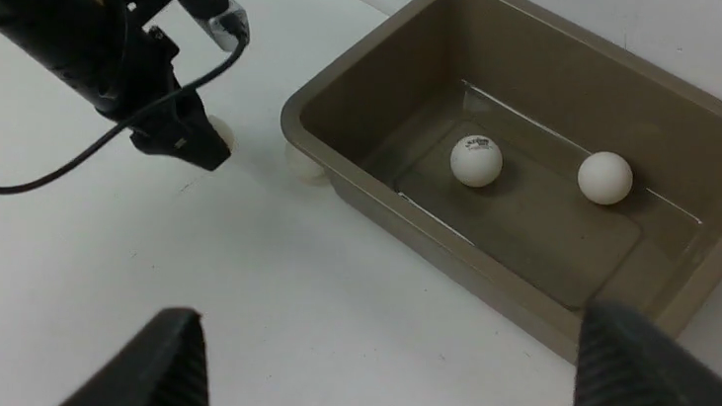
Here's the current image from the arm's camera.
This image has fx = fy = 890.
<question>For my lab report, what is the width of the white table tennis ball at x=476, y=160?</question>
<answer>4 centimetres wide.</answer>
